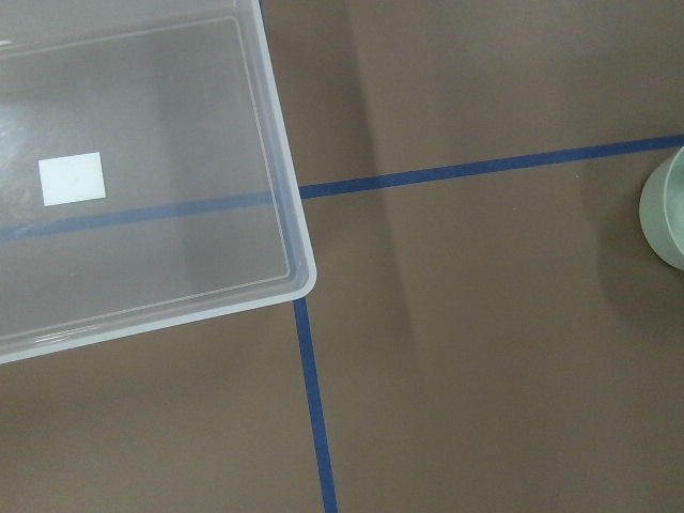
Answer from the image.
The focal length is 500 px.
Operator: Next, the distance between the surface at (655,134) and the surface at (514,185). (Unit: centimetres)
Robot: 13.7
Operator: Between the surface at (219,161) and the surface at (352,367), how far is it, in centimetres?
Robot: 19.3
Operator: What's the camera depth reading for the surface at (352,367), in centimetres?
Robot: 39.2
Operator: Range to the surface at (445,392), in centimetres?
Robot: 39.6
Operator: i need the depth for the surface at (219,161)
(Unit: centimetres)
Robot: 39.4
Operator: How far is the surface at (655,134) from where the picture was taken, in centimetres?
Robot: 42.8
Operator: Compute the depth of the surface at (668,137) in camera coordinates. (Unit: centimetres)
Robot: 42.9
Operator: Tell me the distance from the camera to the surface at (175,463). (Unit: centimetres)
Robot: 37.5
